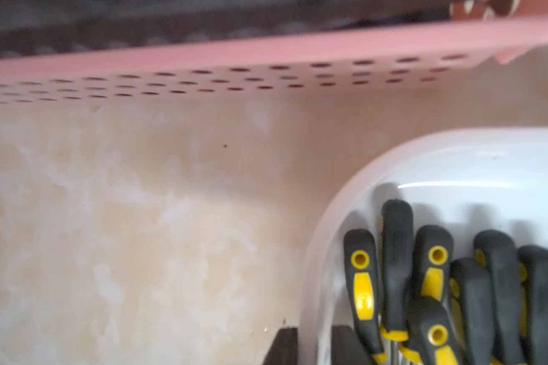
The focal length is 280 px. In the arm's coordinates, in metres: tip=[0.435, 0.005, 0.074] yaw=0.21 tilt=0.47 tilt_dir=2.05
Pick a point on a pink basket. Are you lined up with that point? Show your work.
Pink basket: at (228, 61)
Going straight down, the gripper lands at: (311, 340)
Gap right in the image: about -0.020 m
Gap up in the image: about 0.081 m
Image right, in the arm's axes = (cos(yaw), sin(yaw)) = (cos(0.21), sin(0.21)) = (0.978, 0.208)
Image up, in the arm's axes = (-sin(yaw), cos(yaw)) = (-0.208, 0.978)
Move = gap right * image right + gap up * image up = -0.020 * (0.978, 0.208) + 0.081 * (-0.208, 0.978) = (-0.036, 0.075) m
New position = tip + move = (0.435, 0.005) + (-0.036, 0.075) = (0.399, 0.080) m
Length of the move = sqrt((-0.036)^2 + 0.075^2) = 0.083 m
Lined up (within 0.02 m)? 0.083 >= 0.02, so no
